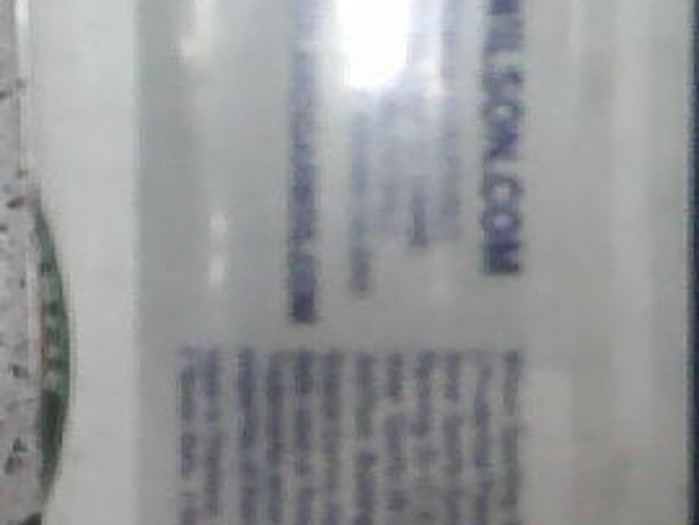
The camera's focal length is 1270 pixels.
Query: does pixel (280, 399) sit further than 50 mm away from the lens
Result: Yes
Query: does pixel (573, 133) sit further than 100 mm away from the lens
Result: No
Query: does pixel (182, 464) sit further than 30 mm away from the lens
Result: Yes
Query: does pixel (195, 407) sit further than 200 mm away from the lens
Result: No
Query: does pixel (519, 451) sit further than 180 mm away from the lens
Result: No
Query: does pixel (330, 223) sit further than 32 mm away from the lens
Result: Yes
